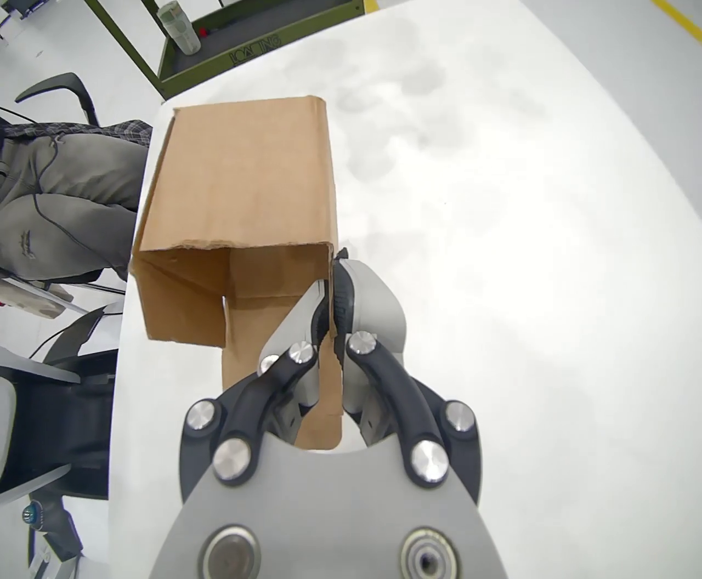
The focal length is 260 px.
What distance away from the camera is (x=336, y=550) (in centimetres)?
4.4

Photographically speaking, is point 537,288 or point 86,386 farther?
point 86,386

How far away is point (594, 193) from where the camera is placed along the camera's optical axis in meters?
0.221

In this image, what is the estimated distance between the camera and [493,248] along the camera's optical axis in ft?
0.757

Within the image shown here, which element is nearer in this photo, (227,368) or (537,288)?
(227,368)

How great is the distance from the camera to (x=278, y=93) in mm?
373

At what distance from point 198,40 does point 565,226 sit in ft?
3.751

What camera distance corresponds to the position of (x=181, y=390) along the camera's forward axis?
10.57 inches

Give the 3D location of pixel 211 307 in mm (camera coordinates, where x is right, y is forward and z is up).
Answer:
(-78, 162, -18)

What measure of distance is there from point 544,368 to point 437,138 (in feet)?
0.810

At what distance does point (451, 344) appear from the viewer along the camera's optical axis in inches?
8.40

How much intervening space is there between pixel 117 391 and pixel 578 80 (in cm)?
62.8

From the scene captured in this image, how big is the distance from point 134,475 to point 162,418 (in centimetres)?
6.4

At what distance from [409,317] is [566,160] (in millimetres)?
219

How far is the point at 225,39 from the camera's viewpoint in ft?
2.583

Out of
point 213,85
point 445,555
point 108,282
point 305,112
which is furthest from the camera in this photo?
point 108,282

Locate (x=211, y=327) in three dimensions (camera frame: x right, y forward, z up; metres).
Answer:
(-0.077, 0.161, -0.030)

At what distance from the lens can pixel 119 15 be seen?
7.046ft

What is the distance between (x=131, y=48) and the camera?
2.079ft

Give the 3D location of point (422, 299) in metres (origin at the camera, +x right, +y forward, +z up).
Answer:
(0.074, 0.231, -0.019)

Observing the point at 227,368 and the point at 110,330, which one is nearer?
the point at 227,368

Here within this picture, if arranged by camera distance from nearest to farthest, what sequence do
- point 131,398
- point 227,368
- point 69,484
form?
point 227,368 → point 131,398 → point 69,484

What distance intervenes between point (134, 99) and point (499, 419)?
2.408 m
